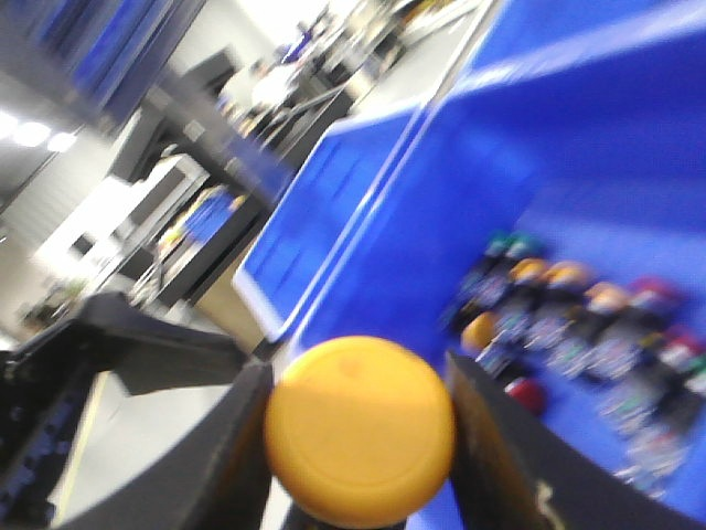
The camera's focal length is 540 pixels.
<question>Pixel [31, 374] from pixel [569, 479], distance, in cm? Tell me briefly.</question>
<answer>Approximately 21.8 cm.</answer>
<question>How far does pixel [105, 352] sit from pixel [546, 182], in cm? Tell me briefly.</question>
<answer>Roughly 51.7 cm.</answer>
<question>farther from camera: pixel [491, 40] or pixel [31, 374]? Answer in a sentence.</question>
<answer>Pixel [491, 40] sits farther back.</answer>
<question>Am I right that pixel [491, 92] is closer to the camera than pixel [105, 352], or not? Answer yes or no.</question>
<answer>No</answer>
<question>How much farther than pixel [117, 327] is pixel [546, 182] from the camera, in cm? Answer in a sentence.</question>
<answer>Pixel [546, 182] is farther by 38.9 cm.</answer>
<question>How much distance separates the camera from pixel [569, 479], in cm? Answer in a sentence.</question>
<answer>Pixel [569, 479] sits about 7.0 cm away.</answer>
